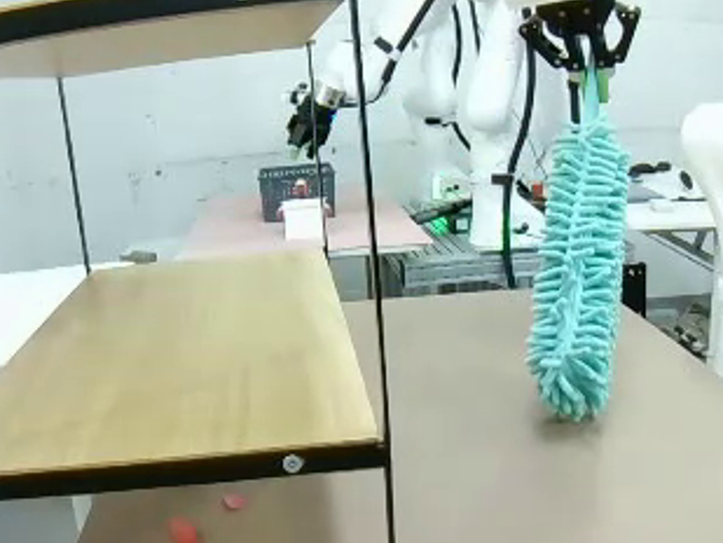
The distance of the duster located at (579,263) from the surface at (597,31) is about 0.25 meters.
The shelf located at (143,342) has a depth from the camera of 0.48 meters.
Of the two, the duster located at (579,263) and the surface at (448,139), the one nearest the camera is the duster located at (579,263).
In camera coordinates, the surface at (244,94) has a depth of 3.58 meters.
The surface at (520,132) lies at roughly 2.09 meters from the camera.
